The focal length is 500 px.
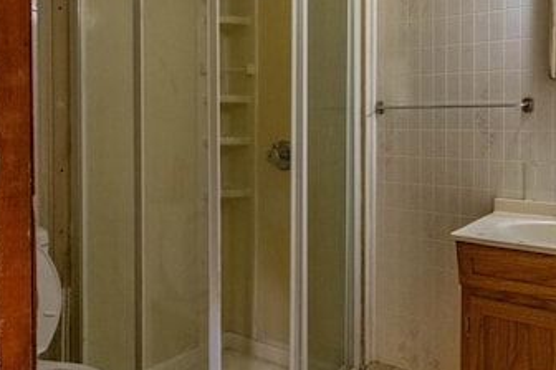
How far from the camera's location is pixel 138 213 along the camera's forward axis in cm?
190

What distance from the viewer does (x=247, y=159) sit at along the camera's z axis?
207 centimetres

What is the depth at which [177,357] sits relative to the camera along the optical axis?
6.56 ft

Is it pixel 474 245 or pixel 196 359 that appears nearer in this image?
pixel 474 245

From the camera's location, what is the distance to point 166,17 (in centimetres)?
186

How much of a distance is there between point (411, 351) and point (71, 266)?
1357 mm

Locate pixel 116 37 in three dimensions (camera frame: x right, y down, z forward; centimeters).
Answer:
(-58, -55, 188)

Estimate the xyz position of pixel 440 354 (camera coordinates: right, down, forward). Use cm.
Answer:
(65, 67, 198)

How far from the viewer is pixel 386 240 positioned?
2.10m

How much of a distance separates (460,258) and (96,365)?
1.41 m

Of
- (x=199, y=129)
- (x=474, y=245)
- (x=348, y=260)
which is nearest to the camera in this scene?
(x=474, y=245)

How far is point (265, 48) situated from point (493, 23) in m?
0.88

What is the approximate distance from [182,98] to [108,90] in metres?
0.29

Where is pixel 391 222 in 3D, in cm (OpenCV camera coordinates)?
(48, 15, 207)

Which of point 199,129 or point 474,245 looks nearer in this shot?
point 474,245

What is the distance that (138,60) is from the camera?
1.82 meters

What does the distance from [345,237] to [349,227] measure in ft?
0.15

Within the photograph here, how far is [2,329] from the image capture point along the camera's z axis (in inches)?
16.1

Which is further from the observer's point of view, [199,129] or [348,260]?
[348,260]

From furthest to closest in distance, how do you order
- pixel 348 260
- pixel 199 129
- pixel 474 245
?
pixel 348 260, pixel 199 129, pixel 474 245

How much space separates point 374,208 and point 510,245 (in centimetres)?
79

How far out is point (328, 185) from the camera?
2047 mm

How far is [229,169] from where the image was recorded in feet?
6.27
